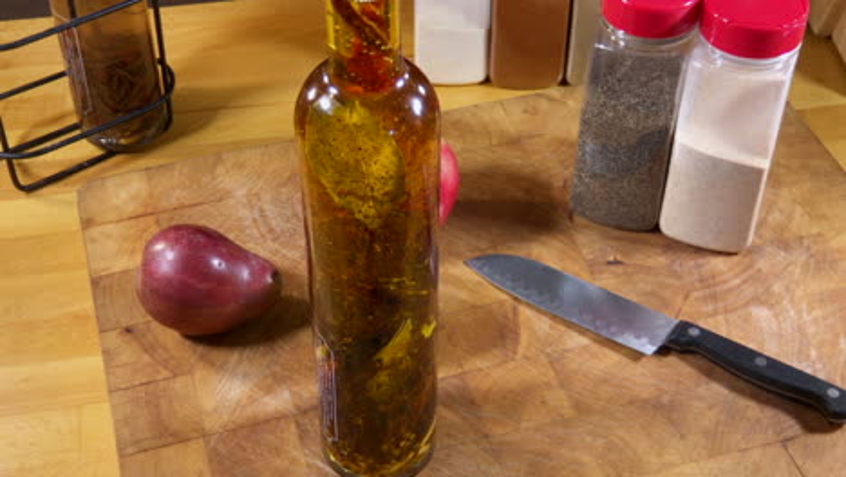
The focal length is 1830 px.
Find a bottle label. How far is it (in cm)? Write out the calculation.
Location: (75, 67)
Endpoints: (60, 15), (85, 114)
Apparent size = sqrt((85 - 60)^2 + (114 - 15)^2) = 102 px
Real size: about 7.2 cm
Depth = focal length * real size / apparent size = 1830 * 7.2 / 102 = 129.2 cm
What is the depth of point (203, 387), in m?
1.117
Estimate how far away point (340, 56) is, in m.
0.931
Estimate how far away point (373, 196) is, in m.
0.958
